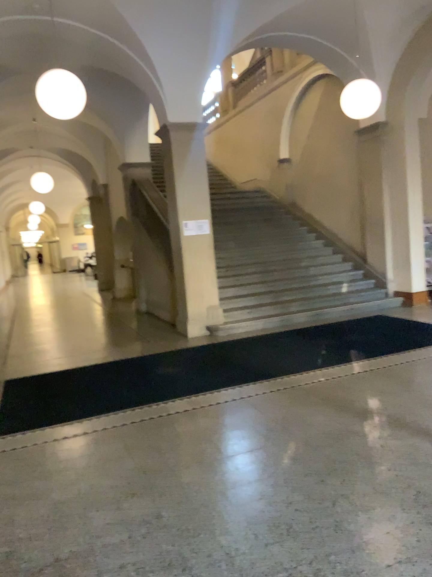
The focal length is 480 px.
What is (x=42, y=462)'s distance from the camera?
355 cm

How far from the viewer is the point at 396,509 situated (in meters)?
2.61

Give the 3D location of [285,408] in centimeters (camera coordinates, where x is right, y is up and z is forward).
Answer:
(62, -110, 423)

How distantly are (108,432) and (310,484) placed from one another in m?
1.82

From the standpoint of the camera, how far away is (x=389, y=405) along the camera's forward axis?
4.05m

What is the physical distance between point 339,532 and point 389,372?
270 cm

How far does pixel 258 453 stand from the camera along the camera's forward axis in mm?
3398

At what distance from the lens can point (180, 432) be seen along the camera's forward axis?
12.7 feet

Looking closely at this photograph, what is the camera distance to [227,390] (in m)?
4.84

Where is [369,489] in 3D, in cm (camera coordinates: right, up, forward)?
(90, -121, 282)

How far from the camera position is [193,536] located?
254 cm

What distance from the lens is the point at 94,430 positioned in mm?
4059

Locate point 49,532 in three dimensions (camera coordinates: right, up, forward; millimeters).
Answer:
(-914, -1378, 2656)

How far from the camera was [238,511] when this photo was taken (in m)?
2.71
